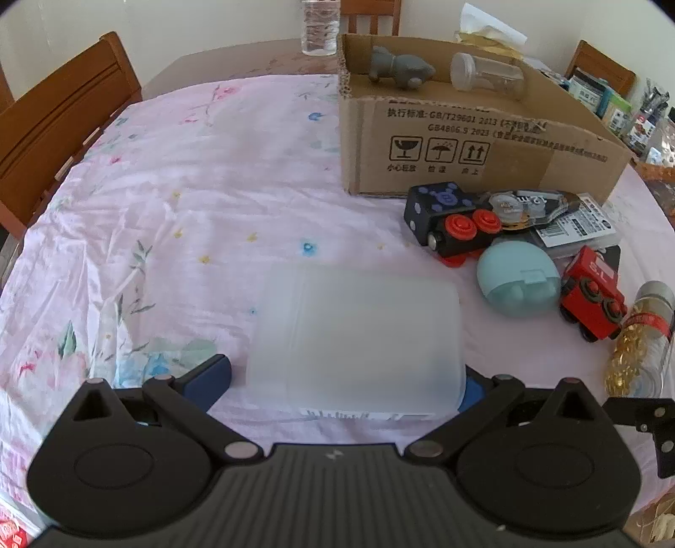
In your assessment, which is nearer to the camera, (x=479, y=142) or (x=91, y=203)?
(x=479, y=142)

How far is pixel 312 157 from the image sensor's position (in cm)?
24.5

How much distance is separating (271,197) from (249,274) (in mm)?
67

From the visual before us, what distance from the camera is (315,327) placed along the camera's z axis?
0.111 metres

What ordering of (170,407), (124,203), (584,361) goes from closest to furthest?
(170,407) → (584,361) → (124,203)

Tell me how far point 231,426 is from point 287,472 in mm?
94

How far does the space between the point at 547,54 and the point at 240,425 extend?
5.833 feet

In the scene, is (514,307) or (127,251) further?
(127,251)

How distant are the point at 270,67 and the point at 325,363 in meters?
0.476

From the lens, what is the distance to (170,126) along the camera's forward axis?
0.946ft

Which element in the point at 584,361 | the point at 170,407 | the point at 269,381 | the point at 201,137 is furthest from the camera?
the point at 201,137

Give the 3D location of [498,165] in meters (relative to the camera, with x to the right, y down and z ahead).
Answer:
(0.115, -0.083, 0.187)

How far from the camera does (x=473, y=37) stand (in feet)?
1.327

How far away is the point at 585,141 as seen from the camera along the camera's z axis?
0.158 metres

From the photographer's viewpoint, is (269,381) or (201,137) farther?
(201,137)

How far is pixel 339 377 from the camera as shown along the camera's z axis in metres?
0.108

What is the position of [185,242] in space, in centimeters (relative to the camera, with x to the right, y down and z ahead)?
(-9.9, -2.8, 19.2)

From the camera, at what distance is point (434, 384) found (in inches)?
4.18

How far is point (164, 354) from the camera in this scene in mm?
150

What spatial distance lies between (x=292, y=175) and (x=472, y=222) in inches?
5.36

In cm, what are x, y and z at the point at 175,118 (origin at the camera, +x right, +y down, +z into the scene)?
(-18.7, -19.4, 29.9)

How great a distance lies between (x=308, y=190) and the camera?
0.220 meters

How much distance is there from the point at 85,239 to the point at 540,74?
1.676 ft
